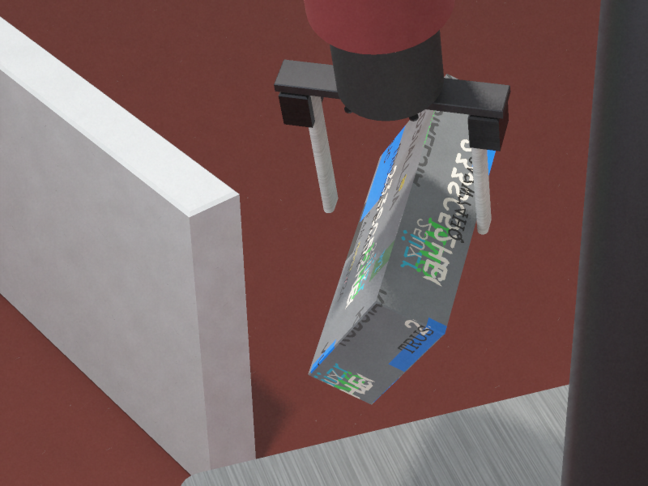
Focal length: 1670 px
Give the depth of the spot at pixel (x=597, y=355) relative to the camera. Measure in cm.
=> around 45.8 cm
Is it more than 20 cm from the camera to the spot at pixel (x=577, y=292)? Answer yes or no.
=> yes
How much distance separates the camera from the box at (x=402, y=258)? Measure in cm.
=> around 88.9 cm
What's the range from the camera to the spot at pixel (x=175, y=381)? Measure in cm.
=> around 203.4 cm
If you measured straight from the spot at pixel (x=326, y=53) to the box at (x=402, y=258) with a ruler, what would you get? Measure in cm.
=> around 209.5 cm
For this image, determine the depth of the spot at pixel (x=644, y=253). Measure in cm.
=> around 42.8 cm
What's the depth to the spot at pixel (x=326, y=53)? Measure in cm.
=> around 295.6 cm
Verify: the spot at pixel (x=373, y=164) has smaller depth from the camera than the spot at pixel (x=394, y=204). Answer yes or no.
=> no
